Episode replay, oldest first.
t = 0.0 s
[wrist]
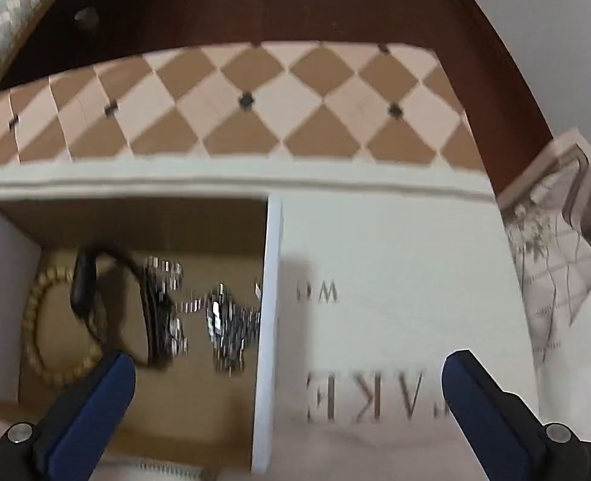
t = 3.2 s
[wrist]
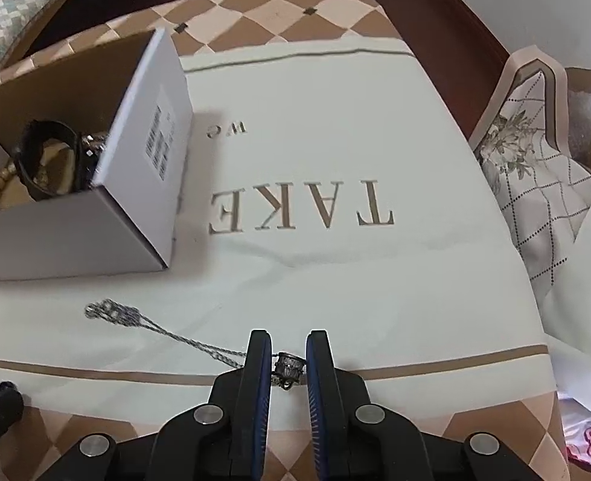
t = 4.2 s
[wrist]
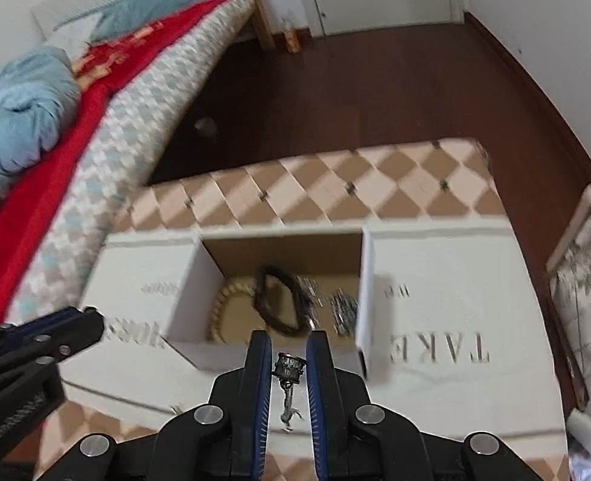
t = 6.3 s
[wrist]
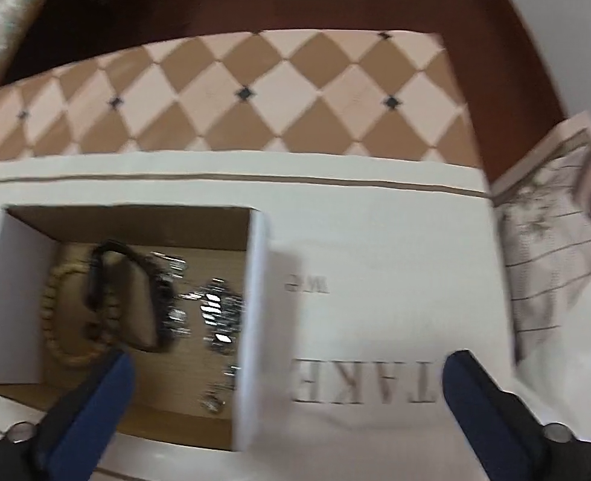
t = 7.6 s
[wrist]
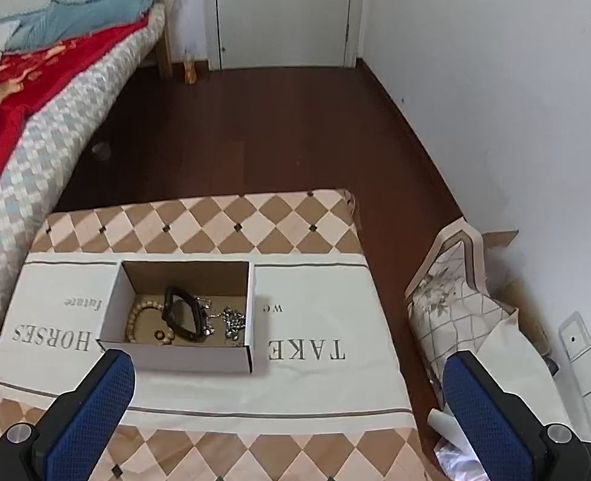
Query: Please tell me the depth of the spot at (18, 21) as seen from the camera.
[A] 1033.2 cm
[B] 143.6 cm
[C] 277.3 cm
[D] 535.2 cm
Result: [B] 143.6 cm
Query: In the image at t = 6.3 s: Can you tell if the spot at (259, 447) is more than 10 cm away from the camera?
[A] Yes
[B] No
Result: [A] Yes
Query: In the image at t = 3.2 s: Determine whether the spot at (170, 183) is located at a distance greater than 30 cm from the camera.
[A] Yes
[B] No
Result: [B] No
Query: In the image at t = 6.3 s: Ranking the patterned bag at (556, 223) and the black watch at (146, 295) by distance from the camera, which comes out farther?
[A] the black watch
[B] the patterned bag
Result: [B] the patterned bag
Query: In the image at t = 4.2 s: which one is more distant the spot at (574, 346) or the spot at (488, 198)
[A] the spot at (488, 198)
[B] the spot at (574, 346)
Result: [B] the spot at (574, 346)
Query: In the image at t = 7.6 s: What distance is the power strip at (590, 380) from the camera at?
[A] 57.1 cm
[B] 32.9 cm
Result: [A] 57.1 cm
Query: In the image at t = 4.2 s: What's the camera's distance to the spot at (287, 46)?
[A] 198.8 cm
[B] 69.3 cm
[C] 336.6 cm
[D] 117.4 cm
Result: [A] 198.8 cm
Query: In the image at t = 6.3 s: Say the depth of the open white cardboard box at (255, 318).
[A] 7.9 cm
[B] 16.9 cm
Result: [B] 16.9 cm
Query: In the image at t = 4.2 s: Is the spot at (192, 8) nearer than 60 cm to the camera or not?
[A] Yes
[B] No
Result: [B] No
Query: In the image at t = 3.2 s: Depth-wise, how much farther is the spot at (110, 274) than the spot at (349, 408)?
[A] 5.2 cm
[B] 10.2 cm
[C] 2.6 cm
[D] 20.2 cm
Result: [B] 10.2 cm
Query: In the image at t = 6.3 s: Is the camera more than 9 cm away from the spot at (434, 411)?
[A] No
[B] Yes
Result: [B] Yes
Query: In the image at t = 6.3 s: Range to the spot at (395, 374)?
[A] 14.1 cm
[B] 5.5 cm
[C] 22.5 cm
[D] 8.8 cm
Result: [C] 22.5 cm
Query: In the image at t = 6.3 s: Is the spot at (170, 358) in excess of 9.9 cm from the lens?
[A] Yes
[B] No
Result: [A] Yes
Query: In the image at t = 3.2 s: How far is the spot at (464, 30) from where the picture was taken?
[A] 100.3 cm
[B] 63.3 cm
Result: [A] 100.3 cm
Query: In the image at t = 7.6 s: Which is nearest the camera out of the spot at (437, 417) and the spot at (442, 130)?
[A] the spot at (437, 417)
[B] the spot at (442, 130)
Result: [A] the spot at (437, 417)
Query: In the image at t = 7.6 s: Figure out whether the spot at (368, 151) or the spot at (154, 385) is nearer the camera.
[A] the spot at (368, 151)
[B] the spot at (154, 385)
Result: [B] the spot at (154, 385)
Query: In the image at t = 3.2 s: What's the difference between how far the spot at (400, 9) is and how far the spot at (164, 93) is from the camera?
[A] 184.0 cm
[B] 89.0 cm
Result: [B] 89.0 cm
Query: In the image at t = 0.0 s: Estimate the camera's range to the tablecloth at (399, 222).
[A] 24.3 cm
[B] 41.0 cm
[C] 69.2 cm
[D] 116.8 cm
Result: [A] 24.3 cm
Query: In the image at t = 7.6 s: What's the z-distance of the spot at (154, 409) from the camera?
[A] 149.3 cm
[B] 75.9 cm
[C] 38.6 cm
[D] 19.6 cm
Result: [C] 38.6 cm
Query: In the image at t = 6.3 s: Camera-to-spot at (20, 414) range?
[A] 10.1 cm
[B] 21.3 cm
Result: [B] 21.3 cm
